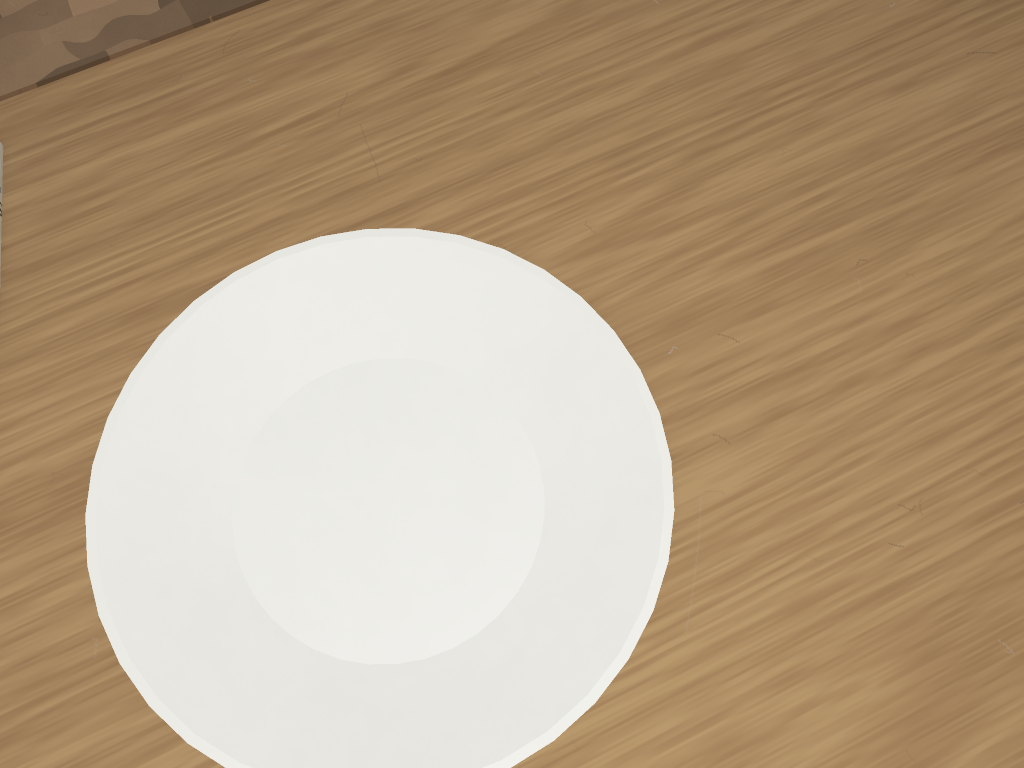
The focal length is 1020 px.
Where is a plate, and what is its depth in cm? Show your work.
Pixel: (380, 508)
Edge pixels: (88, 498), (673, 498)
Size in pixels = 673 - 88 = 585 px
Physical size ≈ 17.6 cm
Depth = focal length · physical size / size in pixels = 1020 · 17.6 / 585 = 30.7 cm
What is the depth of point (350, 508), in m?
0.325
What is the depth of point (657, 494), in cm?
30.6
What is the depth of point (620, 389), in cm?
32.0
